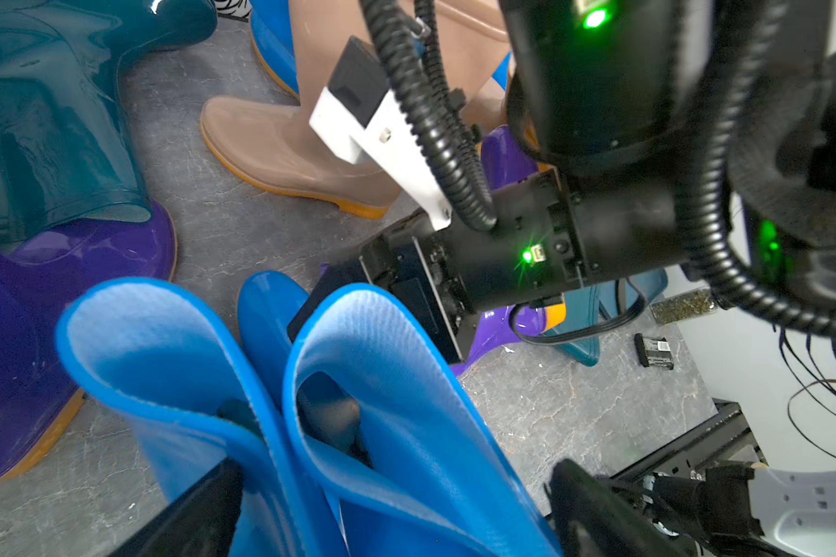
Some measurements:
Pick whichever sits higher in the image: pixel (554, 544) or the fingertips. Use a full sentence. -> The fingertips are higher in the image.
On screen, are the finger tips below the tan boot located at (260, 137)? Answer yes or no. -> Yes.
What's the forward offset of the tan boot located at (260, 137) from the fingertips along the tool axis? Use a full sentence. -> Along the tool axis, the tan boot located at (260, 137) sits beyond the tool tip by 32.9cm.
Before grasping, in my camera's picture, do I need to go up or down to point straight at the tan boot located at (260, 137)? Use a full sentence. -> Judging by the wrist camera, the tool tip reaches alignment with the tan boot located at (260, 137) by moving up.
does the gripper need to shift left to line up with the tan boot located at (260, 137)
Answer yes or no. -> Yes.
